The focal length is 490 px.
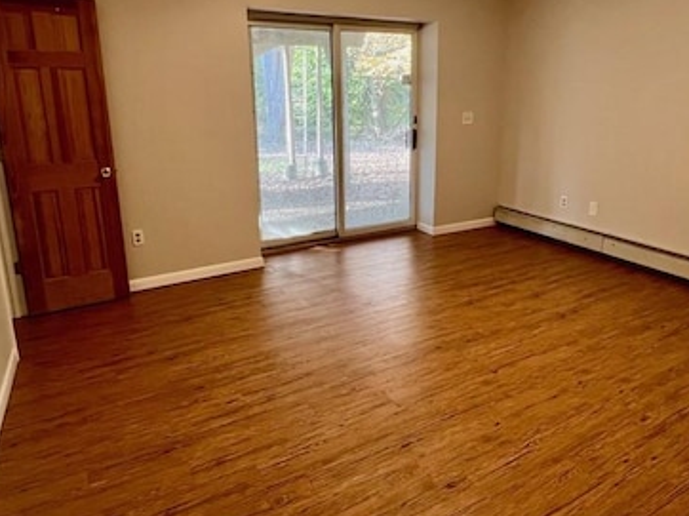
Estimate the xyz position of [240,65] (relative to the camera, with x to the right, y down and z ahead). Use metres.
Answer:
(-0.77, -1.46, 3.56)

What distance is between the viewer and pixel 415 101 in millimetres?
4702

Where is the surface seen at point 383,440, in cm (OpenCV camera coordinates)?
(17, 75, 214)

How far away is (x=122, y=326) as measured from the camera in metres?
3.18

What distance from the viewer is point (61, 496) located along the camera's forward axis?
1.95m

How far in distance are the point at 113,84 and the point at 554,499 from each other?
3384 millimetres

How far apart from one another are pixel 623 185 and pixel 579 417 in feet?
8.00

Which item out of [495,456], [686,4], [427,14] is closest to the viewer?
[495,456]

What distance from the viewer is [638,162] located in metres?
3.68

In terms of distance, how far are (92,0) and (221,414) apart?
8.46 ft

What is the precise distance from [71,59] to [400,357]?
270cm

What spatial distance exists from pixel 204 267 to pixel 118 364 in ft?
4.13

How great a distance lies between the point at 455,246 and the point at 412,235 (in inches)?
21.3

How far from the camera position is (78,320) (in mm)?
3270

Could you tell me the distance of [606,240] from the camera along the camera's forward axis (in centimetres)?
403

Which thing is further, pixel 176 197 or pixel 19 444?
pixel 176 197

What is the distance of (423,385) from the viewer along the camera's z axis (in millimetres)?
2494

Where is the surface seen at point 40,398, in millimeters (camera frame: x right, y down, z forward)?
(-1441, 648, 2515)

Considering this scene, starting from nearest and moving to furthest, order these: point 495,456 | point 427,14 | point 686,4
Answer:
point 495,456 < point 686,4 < point 427,14

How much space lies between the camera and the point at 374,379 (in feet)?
8.40

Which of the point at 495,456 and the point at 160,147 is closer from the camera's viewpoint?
the point at 495,456

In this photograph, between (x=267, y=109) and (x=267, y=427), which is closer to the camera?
(x=267, y=427)

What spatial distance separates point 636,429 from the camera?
2.12 m
